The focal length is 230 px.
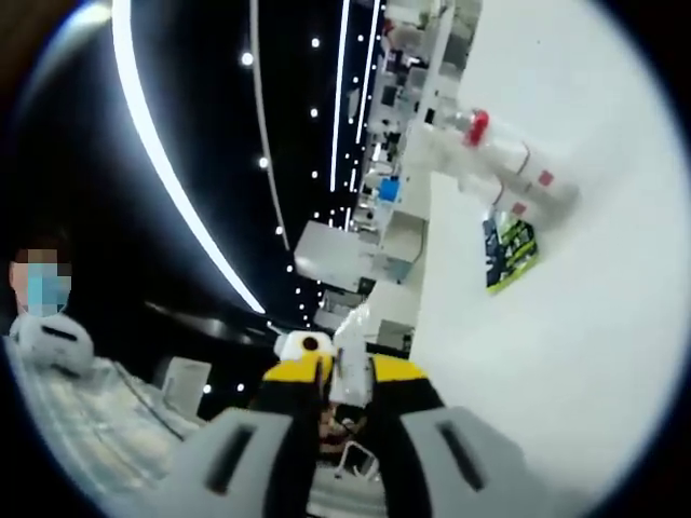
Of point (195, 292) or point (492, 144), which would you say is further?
point (195, 292)

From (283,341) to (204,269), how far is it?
3033mm

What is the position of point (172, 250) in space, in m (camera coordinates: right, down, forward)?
(-2.035, -0.070, 2.076)

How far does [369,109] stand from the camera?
4648 millimetres

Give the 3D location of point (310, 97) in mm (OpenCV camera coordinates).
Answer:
(-681, -3042, 3503)

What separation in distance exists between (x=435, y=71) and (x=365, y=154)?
12.993 ft

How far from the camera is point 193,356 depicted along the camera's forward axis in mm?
2575

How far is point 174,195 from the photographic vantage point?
55.57 inches

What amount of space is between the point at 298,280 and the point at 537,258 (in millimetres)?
5477

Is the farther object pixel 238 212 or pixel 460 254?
pixel 238 212

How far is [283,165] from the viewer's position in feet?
12.296

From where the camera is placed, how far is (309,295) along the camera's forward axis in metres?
5.630

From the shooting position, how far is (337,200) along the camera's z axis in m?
5.602

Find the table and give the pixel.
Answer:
(561,356)

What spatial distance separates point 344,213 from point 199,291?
3895mm

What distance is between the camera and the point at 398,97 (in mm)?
4213

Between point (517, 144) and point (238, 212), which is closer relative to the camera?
point (517, 144)

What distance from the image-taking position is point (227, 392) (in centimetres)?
343.8
